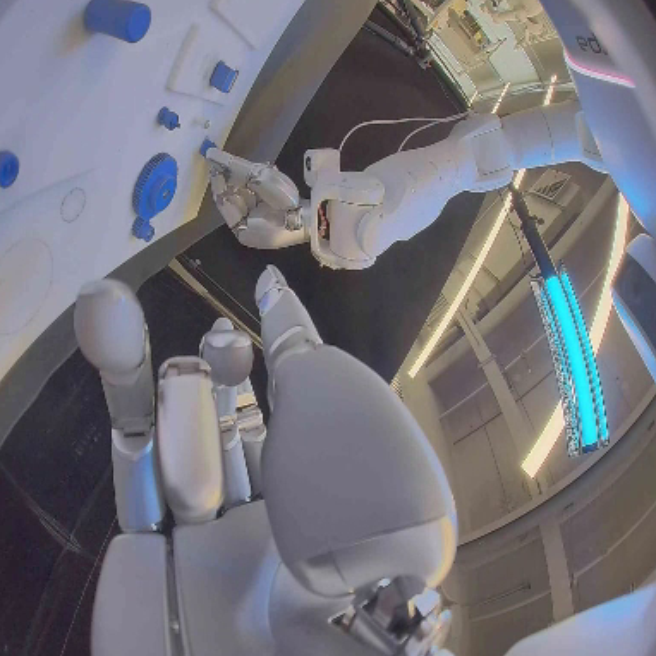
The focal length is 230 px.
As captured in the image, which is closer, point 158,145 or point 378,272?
point 158,145

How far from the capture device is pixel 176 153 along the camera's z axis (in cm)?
19.5

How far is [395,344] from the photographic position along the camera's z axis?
136.5 cm

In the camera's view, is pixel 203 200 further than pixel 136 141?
Yes

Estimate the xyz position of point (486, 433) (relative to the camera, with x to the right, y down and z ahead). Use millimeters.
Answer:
(1842, 891, 2213)

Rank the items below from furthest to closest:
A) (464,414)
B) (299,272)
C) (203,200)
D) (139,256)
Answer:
(464,414)
(299,272)
(203,200)
(139,256)

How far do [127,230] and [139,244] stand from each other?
0.043 m

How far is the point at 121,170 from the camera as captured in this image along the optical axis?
0.421 feet

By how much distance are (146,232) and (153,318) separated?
1.905 feet

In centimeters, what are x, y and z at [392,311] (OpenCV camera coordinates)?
(36.7, -7.7, 130.3)

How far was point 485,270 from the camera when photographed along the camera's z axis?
3.254 meters

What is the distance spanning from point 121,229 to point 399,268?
1.255 m

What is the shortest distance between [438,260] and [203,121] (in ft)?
4.500

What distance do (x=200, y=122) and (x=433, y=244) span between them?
1.336 m

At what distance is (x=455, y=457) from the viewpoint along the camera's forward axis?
2340 millimetres

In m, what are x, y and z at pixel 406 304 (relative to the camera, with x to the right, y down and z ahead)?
(0.453, -0.112, 1.314)

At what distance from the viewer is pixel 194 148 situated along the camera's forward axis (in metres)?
0.226

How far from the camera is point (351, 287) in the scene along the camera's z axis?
1.212 metres

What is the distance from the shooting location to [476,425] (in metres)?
2.332

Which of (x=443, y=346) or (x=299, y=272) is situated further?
(x=443, y=346)

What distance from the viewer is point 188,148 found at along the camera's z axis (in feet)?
0.695

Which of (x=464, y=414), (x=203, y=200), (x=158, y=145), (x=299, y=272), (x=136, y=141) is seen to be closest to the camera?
(x=136, y=141)

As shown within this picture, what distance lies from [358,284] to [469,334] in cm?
194.5
